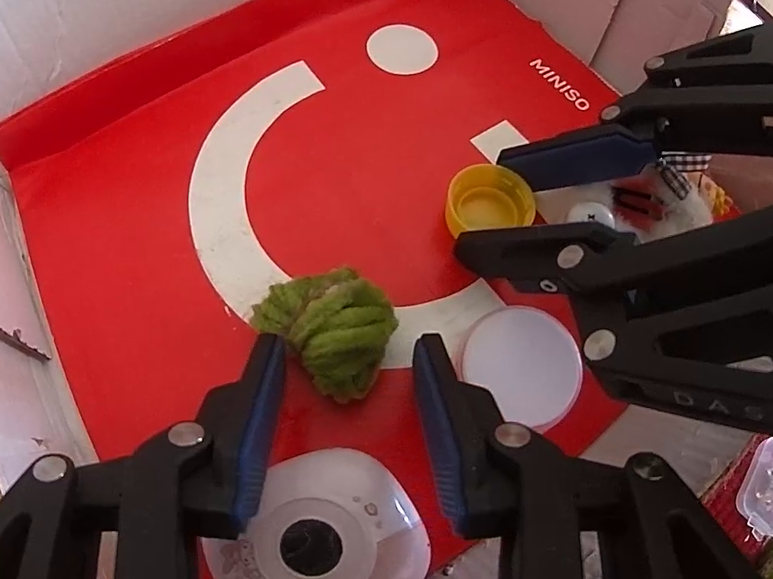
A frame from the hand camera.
[request] Leave the leftmost of the two items and take the other. Which one gets taken, the green fuzzy ball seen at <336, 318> or the yellow cap seen at <489, 197>?
[reply] the yellow cap
[request] From the camera's view, is the claim 'the green fuzzy ball is not left of the yellow cap seen at <489, 197>' mistaken?
[reply] yes
